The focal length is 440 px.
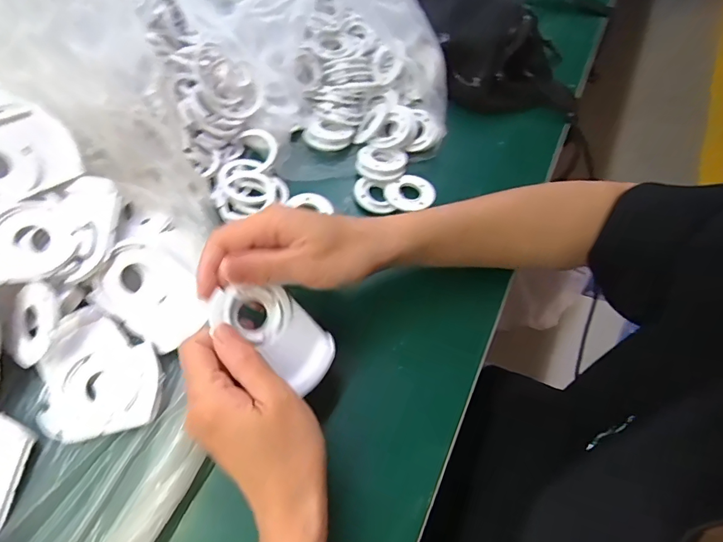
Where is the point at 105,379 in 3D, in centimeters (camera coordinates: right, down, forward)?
(-18.2, 7.7, 30.5)

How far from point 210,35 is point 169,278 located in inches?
9.92

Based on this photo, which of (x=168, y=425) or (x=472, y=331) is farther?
(x=472, y=331)

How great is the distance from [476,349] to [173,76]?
0.367m

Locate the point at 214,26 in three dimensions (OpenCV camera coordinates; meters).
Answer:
(-0.139, -0.230, 0.418)

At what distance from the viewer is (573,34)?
0.700 m

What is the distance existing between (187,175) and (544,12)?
0.587 metres

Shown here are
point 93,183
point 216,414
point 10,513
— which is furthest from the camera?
point 93,183

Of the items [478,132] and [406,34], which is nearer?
[406,34]

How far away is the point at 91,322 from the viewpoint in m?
0.315

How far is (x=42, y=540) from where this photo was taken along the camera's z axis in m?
0.265

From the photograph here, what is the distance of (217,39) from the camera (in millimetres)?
425

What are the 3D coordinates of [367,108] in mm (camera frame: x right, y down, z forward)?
(6, -171, 471)

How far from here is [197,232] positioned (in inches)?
13.17

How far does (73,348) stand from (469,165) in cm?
50.1

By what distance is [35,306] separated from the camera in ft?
0.956

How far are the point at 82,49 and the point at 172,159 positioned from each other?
4.25 inches

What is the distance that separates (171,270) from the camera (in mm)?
331

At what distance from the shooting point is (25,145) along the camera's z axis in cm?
31.5

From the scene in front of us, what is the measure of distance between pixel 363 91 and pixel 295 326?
27.5 cm

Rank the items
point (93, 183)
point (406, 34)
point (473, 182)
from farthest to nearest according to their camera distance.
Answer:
1. point (473, 182)
2. point (406, 34)
3. point (93, 183)

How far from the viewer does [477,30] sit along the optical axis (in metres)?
0.529
